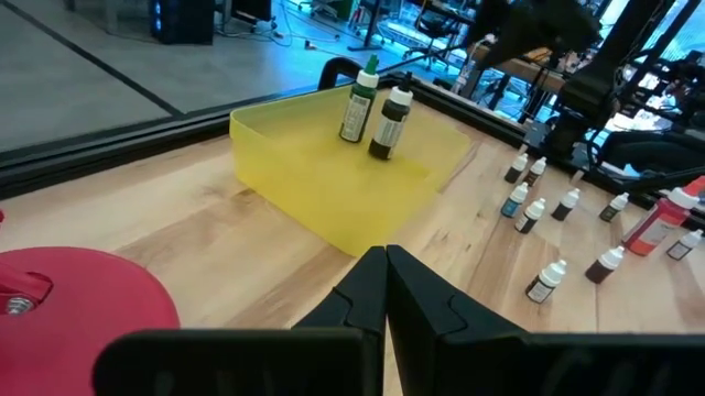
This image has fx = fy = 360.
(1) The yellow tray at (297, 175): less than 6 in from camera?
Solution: No
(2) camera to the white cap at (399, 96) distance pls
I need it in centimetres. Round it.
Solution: Approximately 45 cm
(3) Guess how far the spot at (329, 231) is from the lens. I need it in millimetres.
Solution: Approximately 326 mm
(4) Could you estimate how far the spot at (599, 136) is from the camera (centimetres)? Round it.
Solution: Approximately 64 cm
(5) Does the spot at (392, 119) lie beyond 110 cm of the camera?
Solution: No
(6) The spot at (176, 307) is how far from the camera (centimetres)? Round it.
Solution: Approximately 24 cm
